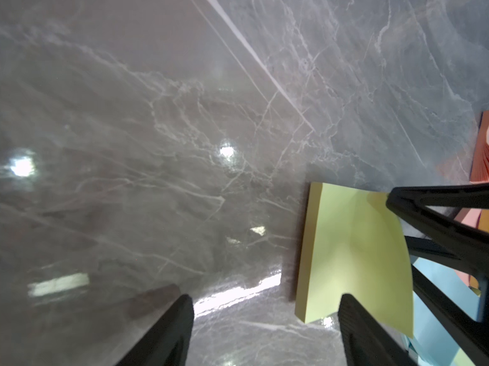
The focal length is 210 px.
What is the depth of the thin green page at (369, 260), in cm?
12.6
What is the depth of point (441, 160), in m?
0.204
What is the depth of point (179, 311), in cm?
7.9
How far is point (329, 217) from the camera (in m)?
0.128
